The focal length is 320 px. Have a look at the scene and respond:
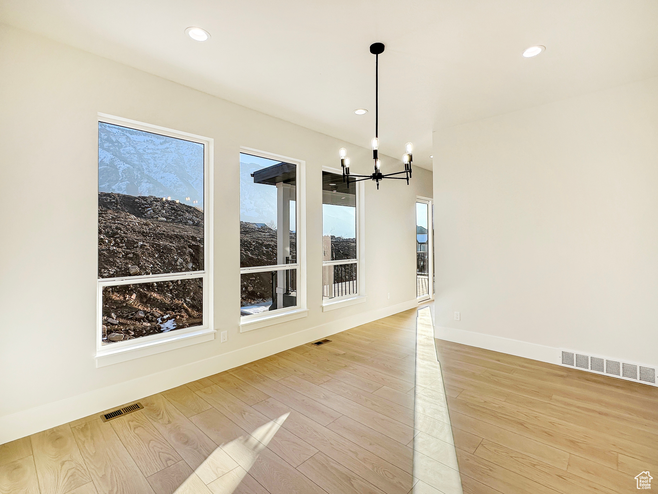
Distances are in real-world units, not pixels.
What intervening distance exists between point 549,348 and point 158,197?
14.3 ft

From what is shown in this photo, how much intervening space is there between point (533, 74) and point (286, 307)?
357cm

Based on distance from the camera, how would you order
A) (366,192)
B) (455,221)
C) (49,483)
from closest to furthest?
(49,483) < (455,221) < (366,192)

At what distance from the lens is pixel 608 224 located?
3176mm

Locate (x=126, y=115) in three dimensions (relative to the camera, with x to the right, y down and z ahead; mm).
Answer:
(-1726, -1117, 2719)

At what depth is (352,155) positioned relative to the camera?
4969mm

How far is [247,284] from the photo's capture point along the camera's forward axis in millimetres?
3670

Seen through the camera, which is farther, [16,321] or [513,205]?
[513,205]

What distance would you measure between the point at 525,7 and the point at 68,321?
3896 mm

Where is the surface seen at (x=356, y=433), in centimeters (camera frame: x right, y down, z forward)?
(19, 130, 223)

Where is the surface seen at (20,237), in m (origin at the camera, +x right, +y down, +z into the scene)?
(-2.15, -0.07, 2.23)

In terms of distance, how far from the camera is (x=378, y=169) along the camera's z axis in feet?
9.36

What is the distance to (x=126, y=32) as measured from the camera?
2.29m

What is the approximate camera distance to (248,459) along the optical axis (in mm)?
1977

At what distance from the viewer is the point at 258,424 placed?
2350 millimetres

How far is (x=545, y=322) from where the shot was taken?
354 cm

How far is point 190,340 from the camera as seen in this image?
3070mm

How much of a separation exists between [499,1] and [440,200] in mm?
2526

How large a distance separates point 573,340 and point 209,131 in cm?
438

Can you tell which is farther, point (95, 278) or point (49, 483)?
point (95, 278)

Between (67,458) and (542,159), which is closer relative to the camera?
(67,458)

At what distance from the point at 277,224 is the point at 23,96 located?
2.46 metres

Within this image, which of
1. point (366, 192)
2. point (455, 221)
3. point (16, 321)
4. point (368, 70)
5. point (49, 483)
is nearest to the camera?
point (49, 483)
